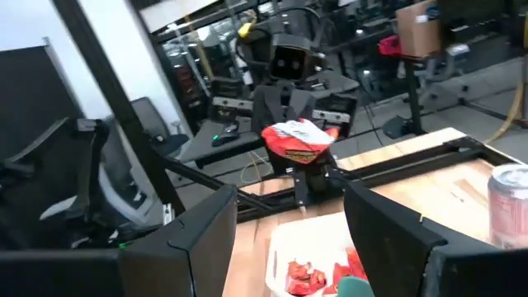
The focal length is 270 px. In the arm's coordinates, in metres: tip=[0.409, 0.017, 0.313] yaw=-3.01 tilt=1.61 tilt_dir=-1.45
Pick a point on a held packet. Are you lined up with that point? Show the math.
Held packet: pixel (299, 141)
Spot straight below the gripper: below the image
Gap right in the image: about 0.010 m
Gap up in the image: about 0.176 m
Image right, in the arm's axes = (cos(yaw), sin(yaw)) = (cos(-3.01), sin(-3.01)) = (-0.991, -0.131)
Image up, in the arm's axes = (-sin(yaw), cos(yaw)) = (0.131, -0.991)
Move = gap right * image right + gap up * image up = 0.010 * (-0.991, -0.131) + 0.176 * (0.131, -0.991) = (0.013, -0.176) m
Goal = tip + move = (0.409, 0.017) + (0.013, -0.176) = (0.422, -0.159) m
Length of the move = sqrt(0.013^2 + (-0.176)^2) = 0.176 m
Lined up (within 0.02 m)? 0.176 >= 0.02, so no
